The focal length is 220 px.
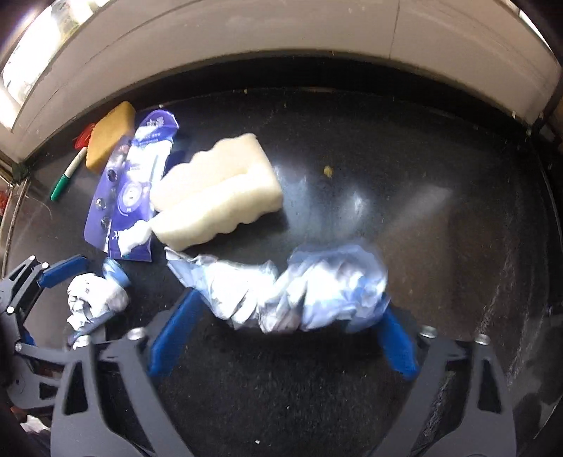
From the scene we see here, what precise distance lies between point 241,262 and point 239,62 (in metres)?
0.18

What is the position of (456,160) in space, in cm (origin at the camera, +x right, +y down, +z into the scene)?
(15.5, -6.2, 13.8)

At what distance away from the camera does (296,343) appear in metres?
0.11

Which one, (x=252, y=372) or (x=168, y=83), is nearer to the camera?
(x=252, y=372)

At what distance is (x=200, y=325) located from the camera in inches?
4.68

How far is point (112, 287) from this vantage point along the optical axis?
0.360 ft

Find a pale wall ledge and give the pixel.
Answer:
[282, 39]

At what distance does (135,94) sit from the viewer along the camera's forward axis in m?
0.18

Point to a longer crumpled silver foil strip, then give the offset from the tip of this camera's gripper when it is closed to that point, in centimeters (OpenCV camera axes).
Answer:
(292, 288), offset (0.3, -1.1, -3.7)

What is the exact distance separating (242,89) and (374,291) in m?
0.22

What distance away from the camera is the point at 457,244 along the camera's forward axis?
117 millimetres

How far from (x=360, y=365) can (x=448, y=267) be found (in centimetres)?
8.6

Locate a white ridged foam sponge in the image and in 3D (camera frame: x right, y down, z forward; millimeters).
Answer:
(218, 190), at (-36, -22, 115)

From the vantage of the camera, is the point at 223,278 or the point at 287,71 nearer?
the point at 223,278

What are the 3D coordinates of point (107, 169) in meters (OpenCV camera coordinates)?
(-0.154, -0.053, 0.137)

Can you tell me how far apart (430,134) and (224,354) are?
240 millimetres

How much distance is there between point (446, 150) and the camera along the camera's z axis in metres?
0.14

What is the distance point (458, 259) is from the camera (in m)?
0.11

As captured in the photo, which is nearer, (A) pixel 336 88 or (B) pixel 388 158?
(B) pixel 388 158

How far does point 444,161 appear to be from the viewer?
139mm

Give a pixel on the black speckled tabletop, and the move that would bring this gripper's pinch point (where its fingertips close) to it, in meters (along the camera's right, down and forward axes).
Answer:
(405, 169), offset (0.091, -0.083, 0.011)
